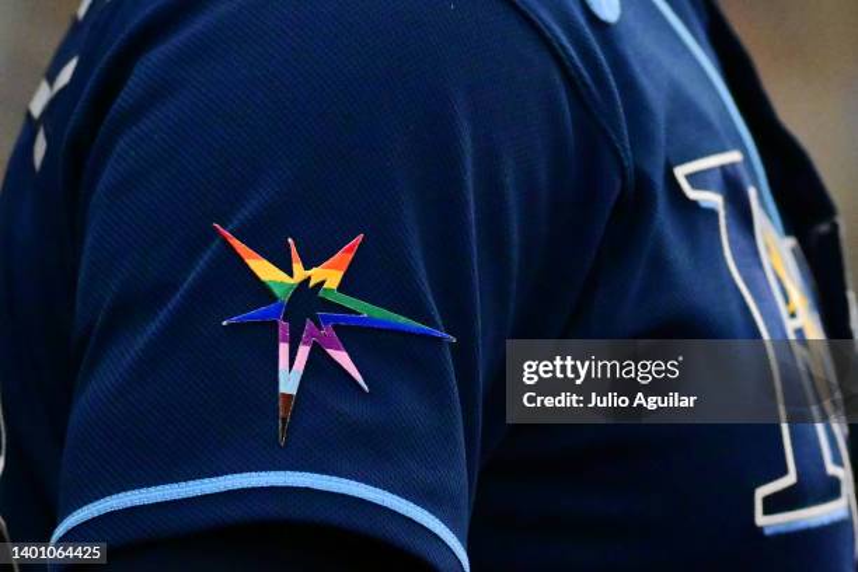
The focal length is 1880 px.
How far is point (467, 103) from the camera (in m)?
0.804
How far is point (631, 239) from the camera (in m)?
0.891
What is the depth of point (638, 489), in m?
0.927
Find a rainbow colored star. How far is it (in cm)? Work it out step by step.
Pixel: (324, 320)
Opposite edges: (215, 227), (366, 387)
Apparent size = sqrt((366 - 215)**2 + (387 - 227)**2) = 220 px
True size ~ 8.8 cm
Depth = focal length * true size / apparent size = 1880 * 8.8 / 220 = 75.2 cm
